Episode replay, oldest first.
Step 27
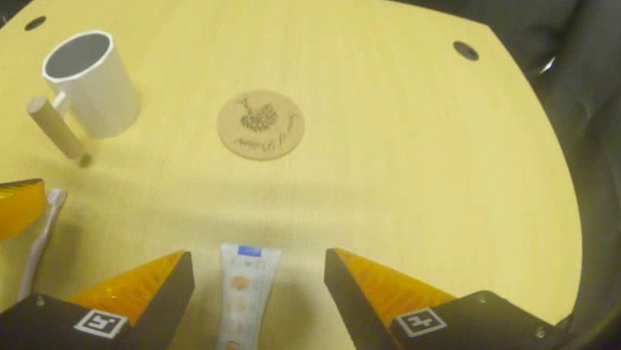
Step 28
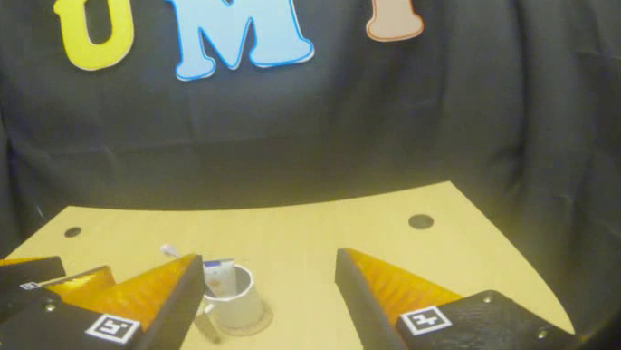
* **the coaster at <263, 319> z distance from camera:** 36.9 centimeters
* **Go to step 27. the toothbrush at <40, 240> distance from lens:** 17.8 centimeters
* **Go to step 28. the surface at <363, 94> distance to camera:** 62.4 centimeters
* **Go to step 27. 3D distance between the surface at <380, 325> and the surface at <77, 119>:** 29.6 centimeters
